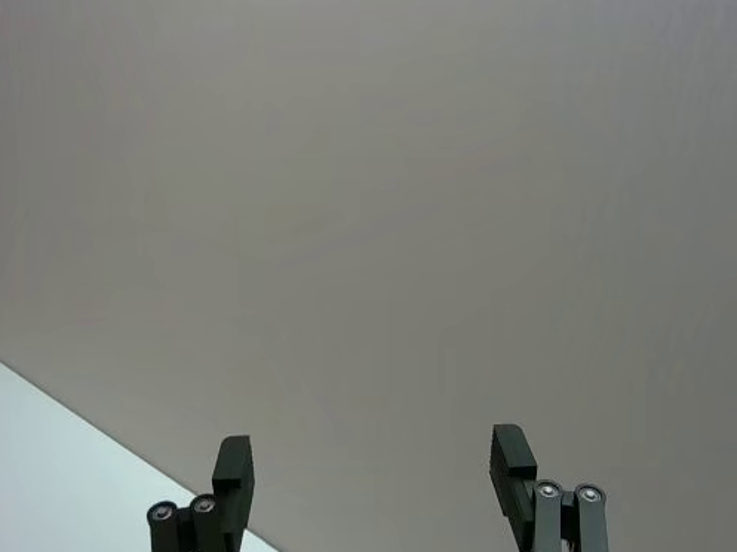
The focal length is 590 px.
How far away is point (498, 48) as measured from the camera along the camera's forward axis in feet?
1.124

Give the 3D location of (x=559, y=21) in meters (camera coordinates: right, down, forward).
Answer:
(0.105, -0.140, 0.322)

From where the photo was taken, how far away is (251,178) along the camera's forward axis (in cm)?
44.8

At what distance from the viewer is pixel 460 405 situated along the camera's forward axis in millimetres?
369

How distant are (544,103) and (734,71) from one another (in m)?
0.091

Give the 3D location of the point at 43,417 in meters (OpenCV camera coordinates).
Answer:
(-0.305, 0.133, 0.539)

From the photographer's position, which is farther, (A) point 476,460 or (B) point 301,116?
(B) point 301,116

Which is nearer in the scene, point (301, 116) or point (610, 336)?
point (610, 336)

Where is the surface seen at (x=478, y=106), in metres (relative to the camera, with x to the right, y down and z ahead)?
(0.066, -0.102, 0.351)

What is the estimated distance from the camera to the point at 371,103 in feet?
1.284

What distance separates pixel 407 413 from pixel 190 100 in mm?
303

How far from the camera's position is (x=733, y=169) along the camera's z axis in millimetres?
281

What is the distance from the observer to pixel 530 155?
1.103ft

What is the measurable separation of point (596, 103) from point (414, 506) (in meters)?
0.275

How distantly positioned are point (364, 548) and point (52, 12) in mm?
578

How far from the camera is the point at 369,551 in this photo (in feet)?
1.359

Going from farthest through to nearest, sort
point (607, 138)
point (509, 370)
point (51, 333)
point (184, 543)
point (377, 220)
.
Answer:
point (51, 333) > point (377, 220) > point (509, 370) > point (607, 138) > point (184, 543)

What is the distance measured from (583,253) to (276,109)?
0.795 feet

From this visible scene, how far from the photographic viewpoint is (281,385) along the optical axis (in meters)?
0.450

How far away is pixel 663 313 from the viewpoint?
0.990 ft

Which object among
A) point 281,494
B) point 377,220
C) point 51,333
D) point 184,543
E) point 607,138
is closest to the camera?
point 184,543

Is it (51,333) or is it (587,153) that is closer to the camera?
(587,153)

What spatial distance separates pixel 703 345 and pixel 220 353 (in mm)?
345
